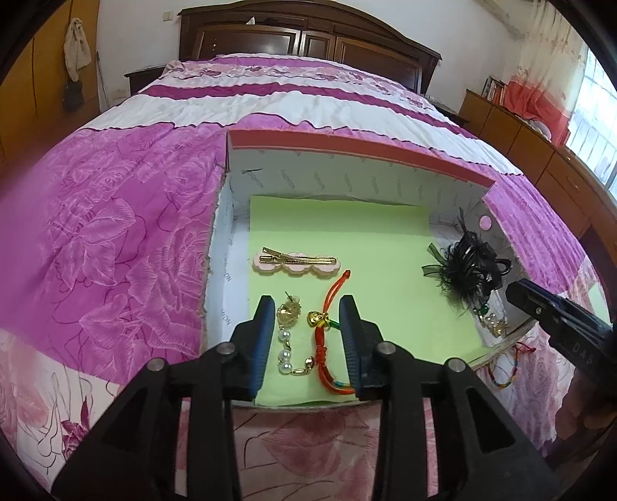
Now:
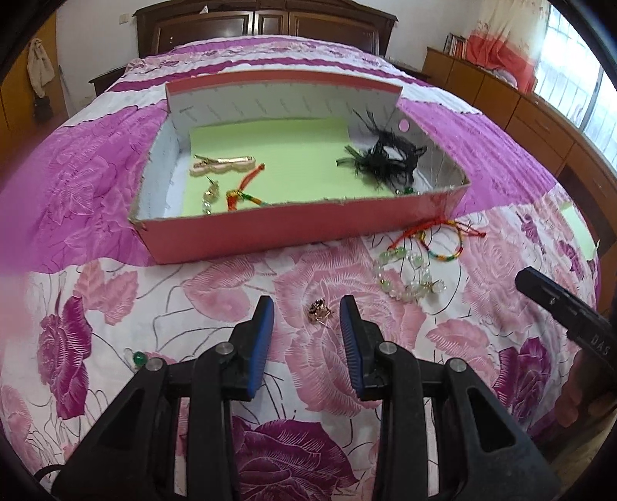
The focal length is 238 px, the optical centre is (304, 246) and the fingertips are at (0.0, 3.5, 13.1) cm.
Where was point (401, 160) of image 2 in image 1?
[480, 269]
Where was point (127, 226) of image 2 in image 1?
[173, 347]
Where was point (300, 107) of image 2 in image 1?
[391, 190]
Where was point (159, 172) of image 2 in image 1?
[215, 259]
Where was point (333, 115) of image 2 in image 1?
[421, 202]
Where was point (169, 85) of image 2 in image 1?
[232, 132]
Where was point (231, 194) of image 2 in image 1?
[317, 320]
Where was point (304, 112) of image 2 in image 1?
[393, 196]
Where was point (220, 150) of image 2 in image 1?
[291, 232]
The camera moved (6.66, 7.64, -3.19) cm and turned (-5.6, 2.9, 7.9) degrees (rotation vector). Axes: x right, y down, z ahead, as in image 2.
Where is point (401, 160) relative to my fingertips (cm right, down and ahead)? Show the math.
Same point in image 1: (480, 269)
Lens distortion: too large to triangulate
Estimated depth ≈ 21.7 cm
Right of the camera ≈ 9.8 cm
Down from the camera ≈ -8.8 cm
From the fingertips = (right, down, depth) − fingertips = (9.8, -8.8, 21.7) − (0.0, 3.5, 13.1) = (9.8, -12.3, 8.6) cm
Would the fingertips close on that exact spot? no
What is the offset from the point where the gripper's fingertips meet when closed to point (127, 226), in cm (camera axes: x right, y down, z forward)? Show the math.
Same point in image 1: (173, 347)
Lens distortion: too large to triangulate
Estimated depth ≈ 15.3 cm
Right of the camera ≈ -14.4 cm
Down from the camera ≈ -1.6 cm
From the fingertips = (right, down, depth) − fingertips = (-14.4, -1.6, 15.3) − (0.0, 3.5, 13.1) = (-14.4, -5.1, 2.2) cm
Would the fingertips close on that exact spot? no
